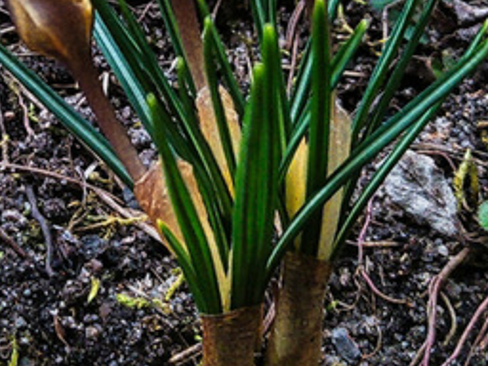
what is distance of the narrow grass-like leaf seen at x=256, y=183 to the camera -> 18.0 cm
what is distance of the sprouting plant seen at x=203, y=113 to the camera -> 19.8 cm
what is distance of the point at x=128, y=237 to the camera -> 23.7 cm
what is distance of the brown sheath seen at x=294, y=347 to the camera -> 20.6 cm
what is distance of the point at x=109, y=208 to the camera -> 24.1 cm
